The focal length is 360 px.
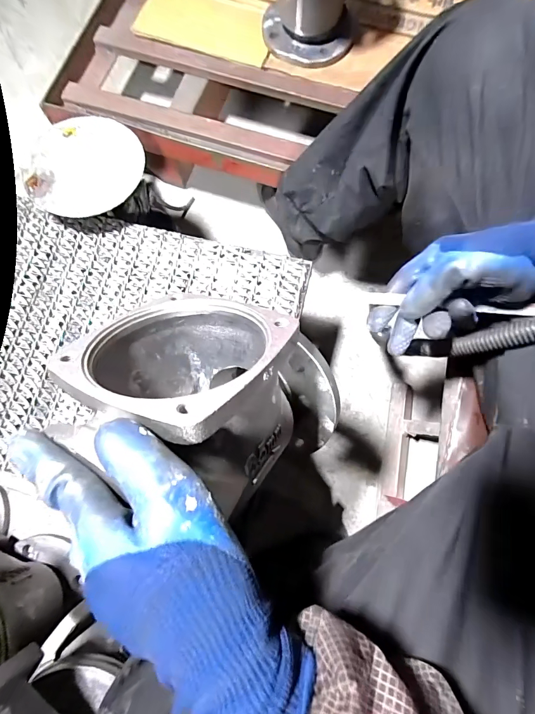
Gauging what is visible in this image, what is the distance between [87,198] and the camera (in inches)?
19.45

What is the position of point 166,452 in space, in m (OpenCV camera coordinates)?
(-0.054, 0.051, 0.189)

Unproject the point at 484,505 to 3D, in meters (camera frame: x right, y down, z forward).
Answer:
(0.161, 0.110, 0.263)

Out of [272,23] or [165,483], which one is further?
[272,23]

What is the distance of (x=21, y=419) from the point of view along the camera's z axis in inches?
18.17

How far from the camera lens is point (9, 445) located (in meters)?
0.451

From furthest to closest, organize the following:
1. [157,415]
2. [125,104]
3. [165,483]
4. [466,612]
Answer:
[125,104], [466,612], [157,415], [165,483]

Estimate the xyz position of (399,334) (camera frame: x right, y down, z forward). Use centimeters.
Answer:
(13.3, -2.3, 35.8)

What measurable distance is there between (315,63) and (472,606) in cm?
86.5

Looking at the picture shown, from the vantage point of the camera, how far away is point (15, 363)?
478mm

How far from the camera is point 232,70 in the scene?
68.8 cm

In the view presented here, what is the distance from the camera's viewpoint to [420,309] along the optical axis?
0.334m

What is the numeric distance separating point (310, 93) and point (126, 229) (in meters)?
0.467

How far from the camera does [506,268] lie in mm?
285

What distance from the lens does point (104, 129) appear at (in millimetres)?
518

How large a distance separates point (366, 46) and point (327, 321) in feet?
1.831

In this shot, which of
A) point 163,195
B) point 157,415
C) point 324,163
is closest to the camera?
point 157,415

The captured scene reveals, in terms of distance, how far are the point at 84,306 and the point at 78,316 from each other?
1.7 centimetres

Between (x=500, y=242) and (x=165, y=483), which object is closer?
(x=165, y=483)

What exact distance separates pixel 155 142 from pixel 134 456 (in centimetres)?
64.5

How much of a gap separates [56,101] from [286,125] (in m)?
0.467

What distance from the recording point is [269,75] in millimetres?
685

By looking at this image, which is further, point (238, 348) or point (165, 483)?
point (238, 348)
